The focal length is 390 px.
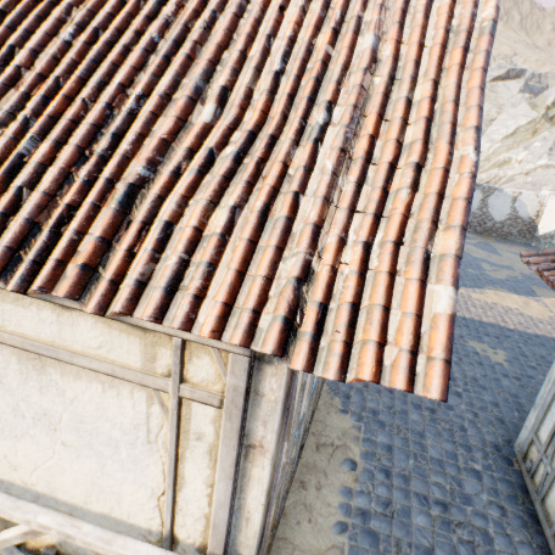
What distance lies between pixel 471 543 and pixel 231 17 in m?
6.14

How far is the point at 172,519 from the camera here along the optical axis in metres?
3.07

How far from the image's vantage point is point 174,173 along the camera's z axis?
2860 millimetres

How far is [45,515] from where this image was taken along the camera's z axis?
10.0 ft

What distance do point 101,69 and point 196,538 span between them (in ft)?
12.6

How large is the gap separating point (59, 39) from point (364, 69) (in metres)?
2.74

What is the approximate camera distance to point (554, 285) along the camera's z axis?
4012mm

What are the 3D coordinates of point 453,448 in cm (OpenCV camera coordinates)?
(276, 267, 580)

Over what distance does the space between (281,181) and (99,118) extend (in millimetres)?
1540

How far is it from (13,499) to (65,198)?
2.35 meters

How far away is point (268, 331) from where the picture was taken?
7.38 ft

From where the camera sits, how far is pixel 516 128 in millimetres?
38600

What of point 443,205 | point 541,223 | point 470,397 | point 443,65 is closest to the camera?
point 443,205

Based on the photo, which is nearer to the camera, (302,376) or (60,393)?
(60,393)

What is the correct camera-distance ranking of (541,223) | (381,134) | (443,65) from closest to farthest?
(381,134), (443,65), (541,223)

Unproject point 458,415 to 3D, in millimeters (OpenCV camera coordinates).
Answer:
(3206, 2444, 6564)

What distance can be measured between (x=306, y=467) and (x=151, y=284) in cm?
385

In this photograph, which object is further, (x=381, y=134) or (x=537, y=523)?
(x=537, y=523)

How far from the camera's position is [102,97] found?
10.8 feet

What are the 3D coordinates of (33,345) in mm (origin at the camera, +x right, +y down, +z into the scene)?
(-1685, 476, 2872)

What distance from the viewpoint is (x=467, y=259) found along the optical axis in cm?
1696

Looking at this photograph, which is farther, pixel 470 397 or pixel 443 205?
pixel 470 397

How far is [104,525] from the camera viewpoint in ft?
11.1
